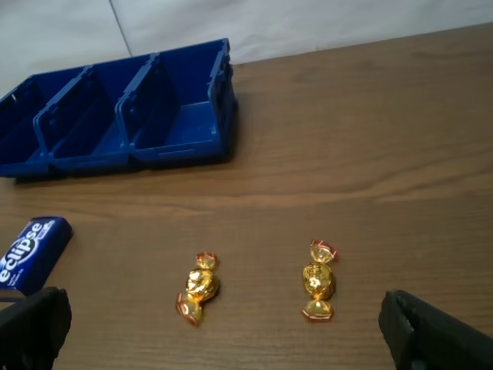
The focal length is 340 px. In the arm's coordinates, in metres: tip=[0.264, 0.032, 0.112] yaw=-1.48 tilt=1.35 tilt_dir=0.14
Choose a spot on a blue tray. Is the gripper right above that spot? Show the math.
Blue tray: at (138, 104)
Spot straight below the gripper: below the picture
Error right in the picture: about -0.122 m
Error up in the picture: about 0.280 m
Picture right, in the arm's axes = (cos(yaw), sin(yaw)) = (cos(-1.48), sin(-1.48)) = (0.091, -0.996)
Picture up, in the arm's axes = (-sin(yaw), cos(yaw)) = (0.996, 0.091)
Move = error right * picture right + error up * picture up = -0.122 * (0.091, -0.996) + 0.280 * (0.996, 0.091) = (0.268, 0.147) m
New position = tip + move = (0.264, 0.032) + (0.268, 0.147) = (0.532, 0.179) m
Distance to move = sqrt(0.268^2 + 0.147^2) = 0.306 m
Lined up (within 0.02 m)? 0.306 >= 0.02, so no
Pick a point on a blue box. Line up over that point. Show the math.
Blue box: at (19, 276)
Spot straight below the gripper: below the picture
Error right in the picture: about -0.200 m
Error up in the picture: about 0.098 m
Picture right, in the arm's axes = (cos(yaw), sin(yaw)) = (cos(-1.48), sin(-1.48)) = (0.091, -0.996)
Picture up, in the arm's axes = (-sin(yaw), cos(yaw)) = (0.996, 0.091)
Move = error right * picture right + error up * picture up = -0.200 * (0.091, -0.996) + 0.098 * (0.996, 0.091) = (0.079, 0.208) m
New position = tip + move = (0.264, 0.032) + (0.079, 0.208) = (0.343, 0.240) m
Distance to move = sqrt(0.079^2 + 0.208^2) = 0.222 m
Lined up before the move (within 0.02 m)? 0.222 >= 0.02, so no
